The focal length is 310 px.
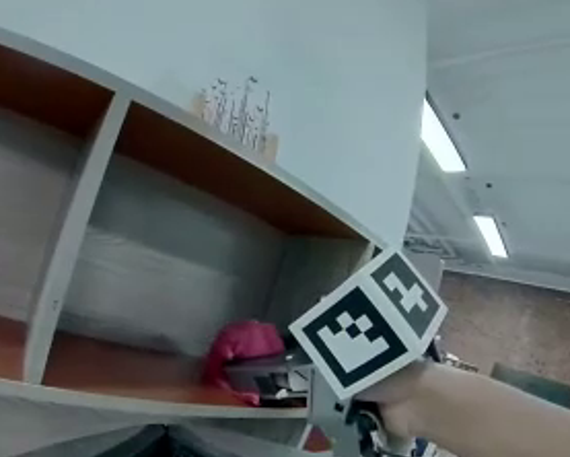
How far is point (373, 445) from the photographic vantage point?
223 mm

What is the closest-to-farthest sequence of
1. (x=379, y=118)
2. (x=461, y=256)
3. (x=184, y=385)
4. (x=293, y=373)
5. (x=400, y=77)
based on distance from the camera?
(x=293, y=373), (x=184, y=385), (x=379, y=118), (x=400, y=77), (x=461, y=256)

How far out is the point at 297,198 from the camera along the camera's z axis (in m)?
0.318

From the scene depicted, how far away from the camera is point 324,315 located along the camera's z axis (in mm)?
209

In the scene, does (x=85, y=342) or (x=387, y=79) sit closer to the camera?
(x=85, y=342)

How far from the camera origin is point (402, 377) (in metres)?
0.212

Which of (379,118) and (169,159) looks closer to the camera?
(169,159)

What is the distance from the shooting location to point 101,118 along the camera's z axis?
188mm

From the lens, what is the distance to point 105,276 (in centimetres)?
28.8

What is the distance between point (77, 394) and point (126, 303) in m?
0.151

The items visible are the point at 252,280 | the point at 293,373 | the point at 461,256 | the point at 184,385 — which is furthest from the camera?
the point at 461,256

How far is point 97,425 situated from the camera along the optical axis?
270 mm

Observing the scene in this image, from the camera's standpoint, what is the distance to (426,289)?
229mm

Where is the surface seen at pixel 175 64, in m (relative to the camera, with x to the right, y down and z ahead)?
(-0.118, -0.202, 0.344)

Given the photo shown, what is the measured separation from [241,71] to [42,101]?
27.7 centimetres

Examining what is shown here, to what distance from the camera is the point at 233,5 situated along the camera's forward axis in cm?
40.4

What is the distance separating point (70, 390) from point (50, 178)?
0.204m

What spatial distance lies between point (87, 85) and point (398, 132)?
67.4 centimetres

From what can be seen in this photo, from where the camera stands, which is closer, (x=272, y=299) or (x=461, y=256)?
(x=272, y=299)

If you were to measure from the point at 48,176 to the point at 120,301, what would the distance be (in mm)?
156

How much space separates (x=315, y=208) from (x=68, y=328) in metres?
0.290

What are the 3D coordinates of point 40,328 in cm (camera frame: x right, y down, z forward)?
(-15.2, 6.2, 14.8)

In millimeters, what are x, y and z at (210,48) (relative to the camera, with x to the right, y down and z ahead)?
(-82, -237, 378)
